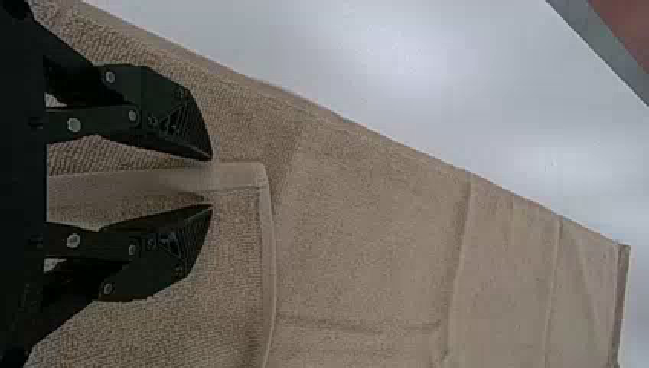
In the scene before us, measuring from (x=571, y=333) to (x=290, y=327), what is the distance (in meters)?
0.42

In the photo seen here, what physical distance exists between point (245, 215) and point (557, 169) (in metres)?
0.41

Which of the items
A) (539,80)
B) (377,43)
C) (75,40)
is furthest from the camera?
(539,80)

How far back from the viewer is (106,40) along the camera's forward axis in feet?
0.61

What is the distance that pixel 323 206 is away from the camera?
9.81 inches

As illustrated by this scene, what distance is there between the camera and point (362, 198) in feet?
0.87

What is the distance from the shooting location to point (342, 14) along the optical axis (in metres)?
0.27

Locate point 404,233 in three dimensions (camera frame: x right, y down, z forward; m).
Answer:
(0.070, 0.045, 0.290)

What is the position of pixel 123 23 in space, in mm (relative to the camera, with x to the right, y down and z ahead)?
(-117, -92, 190)

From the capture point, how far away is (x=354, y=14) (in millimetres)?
271

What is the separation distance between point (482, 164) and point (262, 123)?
0.800 ft

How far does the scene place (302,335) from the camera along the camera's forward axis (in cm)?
24.2

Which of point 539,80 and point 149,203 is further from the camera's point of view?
point 539,80

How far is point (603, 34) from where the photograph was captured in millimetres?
2290

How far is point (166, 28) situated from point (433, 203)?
9.95 inches

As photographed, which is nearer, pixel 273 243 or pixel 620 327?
pixel 273 243

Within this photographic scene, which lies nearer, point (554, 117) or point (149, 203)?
point (149, 203)

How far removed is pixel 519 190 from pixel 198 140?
0.36 metres

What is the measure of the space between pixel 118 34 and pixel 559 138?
488 millimetres

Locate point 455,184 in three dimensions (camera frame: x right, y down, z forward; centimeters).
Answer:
(12.8, 0.2, 32.3)

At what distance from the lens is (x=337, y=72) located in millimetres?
263

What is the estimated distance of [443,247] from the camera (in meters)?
0.32

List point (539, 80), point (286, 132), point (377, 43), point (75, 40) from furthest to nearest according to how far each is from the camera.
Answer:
point (539, 80), point (377, 43), point (286, 132), point (75, 40)
